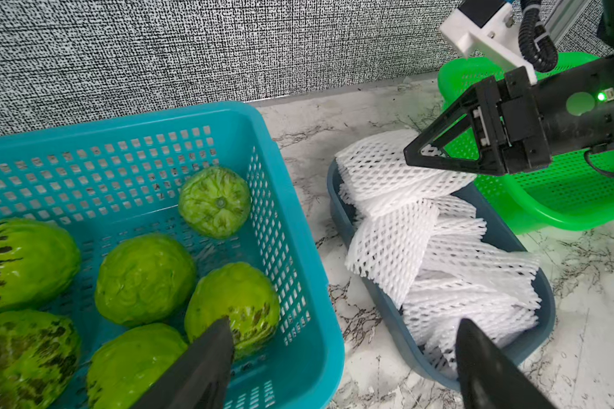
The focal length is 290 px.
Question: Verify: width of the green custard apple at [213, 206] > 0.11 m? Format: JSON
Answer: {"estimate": false}

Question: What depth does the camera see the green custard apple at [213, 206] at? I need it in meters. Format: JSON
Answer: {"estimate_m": 0.280}

